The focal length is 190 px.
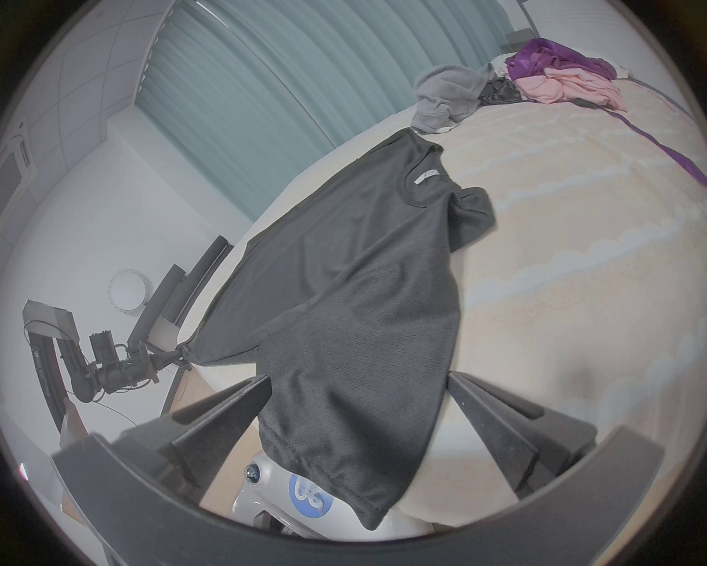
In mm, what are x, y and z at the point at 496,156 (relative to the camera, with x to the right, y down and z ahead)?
(164, -145, 162)

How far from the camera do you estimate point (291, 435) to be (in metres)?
0.104

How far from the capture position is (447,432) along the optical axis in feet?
0.227

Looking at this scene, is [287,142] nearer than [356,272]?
No

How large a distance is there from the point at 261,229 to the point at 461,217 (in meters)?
0.741

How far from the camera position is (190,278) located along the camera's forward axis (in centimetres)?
173.2

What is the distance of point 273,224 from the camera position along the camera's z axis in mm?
528

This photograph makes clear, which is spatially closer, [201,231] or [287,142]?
[287,142]

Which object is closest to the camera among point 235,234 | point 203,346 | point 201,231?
point 203,346

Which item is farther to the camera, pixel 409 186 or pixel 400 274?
pixel 409 186

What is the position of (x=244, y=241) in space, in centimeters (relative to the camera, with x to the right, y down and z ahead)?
(-52.2, -19.8, 82.7)

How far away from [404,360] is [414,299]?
3.8cm

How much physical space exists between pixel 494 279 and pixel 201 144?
275.7 centimetres

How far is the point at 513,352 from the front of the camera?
7.3cm

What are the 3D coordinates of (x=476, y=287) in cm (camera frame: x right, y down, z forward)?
(7.6, 0.3, 10.6)

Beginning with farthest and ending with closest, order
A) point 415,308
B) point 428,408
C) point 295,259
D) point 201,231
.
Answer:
point 201,231
point 295,259
point 415,308
point 428,408

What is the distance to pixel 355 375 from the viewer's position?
0.108 meters

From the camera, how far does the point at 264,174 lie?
178.3 centimetres

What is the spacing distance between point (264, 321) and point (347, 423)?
173 millimetres

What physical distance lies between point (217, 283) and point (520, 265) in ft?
2.729

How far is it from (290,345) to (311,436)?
0.077m

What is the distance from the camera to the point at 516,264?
0.096 meters

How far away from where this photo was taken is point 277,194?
1.982m
